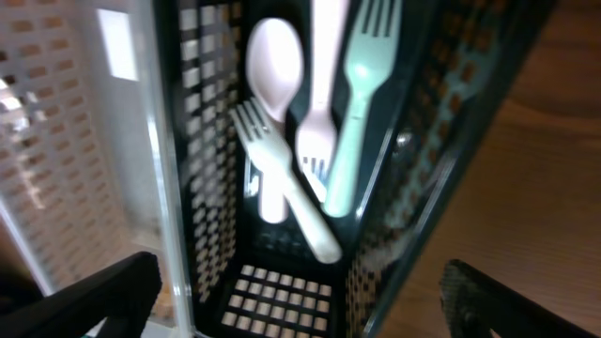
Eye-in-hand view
To center on the fork located at (264, 144), the arm must translate left.
The three-part move needed to put the fingertips on the white spoon located at (274, 54) is 1.5 cm left, 5.7 cm up and 12.3 cm forward.
Laterally, the white handle located at (324, 245) lies away from the gripper tips by 2.1 cm right.
